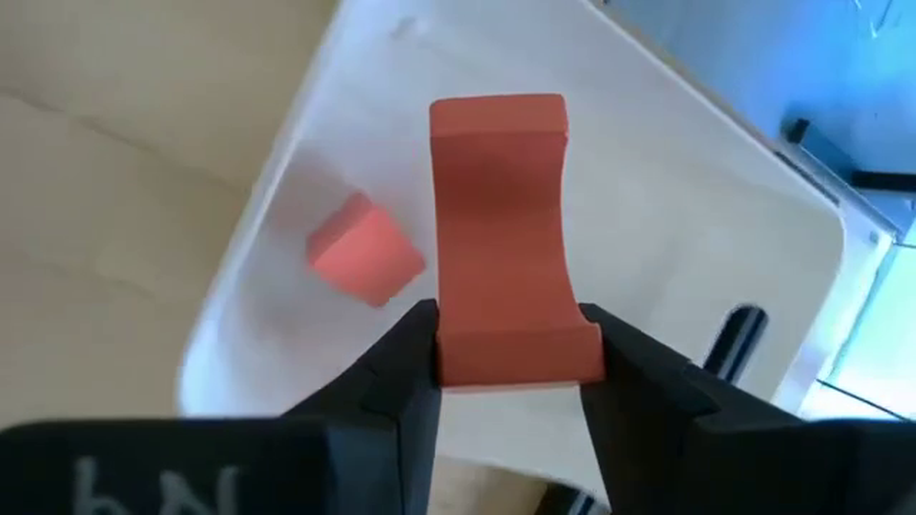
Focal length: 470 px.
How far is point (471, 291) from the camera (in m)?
0.087
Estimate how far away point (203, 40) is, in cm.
15.7
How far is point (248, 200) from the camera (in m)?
0.172
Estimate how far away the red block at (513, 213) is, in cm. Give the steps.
Real span ≈ 5.6 cm
Edge pixels: (507, 96), (522, 386)
Span in the image = sqrt((522 - 507)^2 + (386 - 96)^2) = 290 px
Depth = focal length * real span / span in the image = 470 * 5.6 / 290 = 9.1 cm
